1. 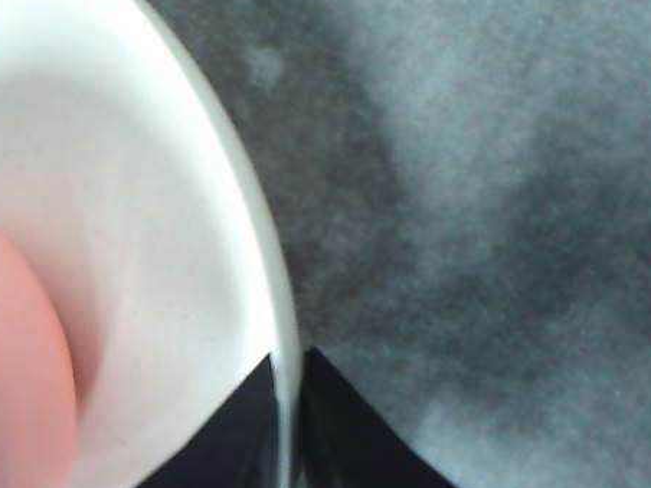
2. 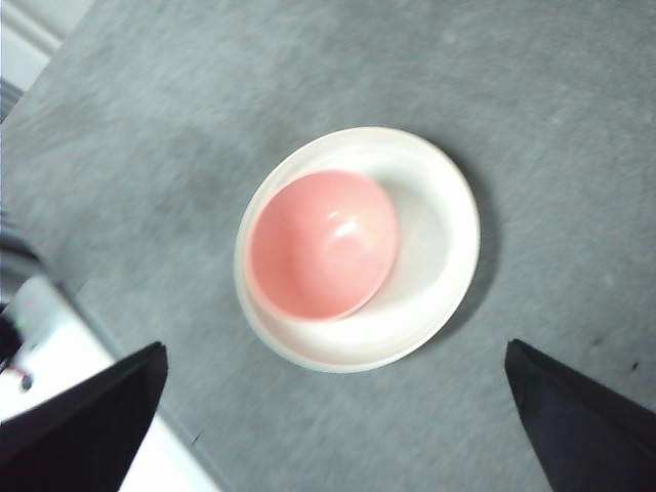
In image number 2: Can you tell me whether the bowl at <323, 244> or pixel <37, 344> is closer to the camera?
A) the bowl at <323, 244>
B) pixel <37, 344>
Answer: A)
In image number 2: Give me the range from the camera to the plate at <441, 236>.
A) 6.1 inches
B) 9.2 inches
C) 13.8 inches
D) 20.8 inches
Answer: C)
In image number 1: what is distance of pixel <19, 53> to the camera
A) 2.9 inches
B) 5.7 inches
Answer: B)
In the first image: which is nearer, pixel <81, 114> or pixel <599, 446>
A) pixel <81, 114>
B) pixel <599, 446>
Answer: B)
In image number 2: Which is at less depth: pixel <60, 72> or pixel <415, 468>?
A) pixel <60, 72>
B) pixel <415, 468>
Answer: B)
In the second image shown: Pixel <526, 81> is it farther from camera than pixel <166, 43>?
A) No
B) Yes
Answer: A)
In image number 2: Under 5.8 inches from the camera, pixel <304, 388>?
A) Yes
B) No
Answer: B)
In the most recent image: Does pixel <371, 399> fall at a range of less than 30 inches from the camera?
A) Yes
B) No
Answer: A)
